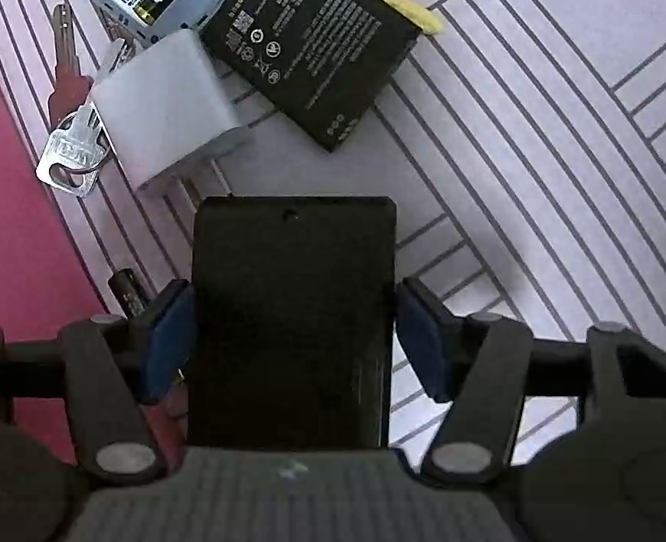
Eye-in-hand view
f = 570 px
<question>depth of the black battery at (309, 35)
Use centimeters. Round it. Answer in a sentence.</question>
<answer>Along the camera's viewing axis, the black battery at (309, 35) is 17 cm out.</answer>
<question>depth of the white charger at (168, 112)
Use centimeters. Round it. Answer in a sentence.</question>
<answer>Along the camera's viewing axis, the white charger at (168, 112) is 17 cm out.</answer>
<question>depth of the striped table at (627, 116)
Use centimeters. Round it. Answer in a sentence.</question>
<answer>Along the camera's viewing axis, the striped table at (627, 116) is 17 cm out.</answer>
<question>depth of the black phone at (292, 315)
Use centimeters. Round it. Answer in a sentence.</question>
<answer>Along the camera's viewing axis, the black phone at (292, 315) is 16 cm out.</answer>
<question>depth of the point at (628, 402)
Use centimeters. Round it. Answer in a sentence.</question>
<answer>Along the camera's viewing axis, the point at (628, 402) is 7 cm out.</answer>
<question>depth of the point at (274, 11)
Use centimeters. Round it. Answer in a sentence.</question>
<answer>Along the camera's viewing axis, the point at (274, 11) is 17 cm out.</answer>
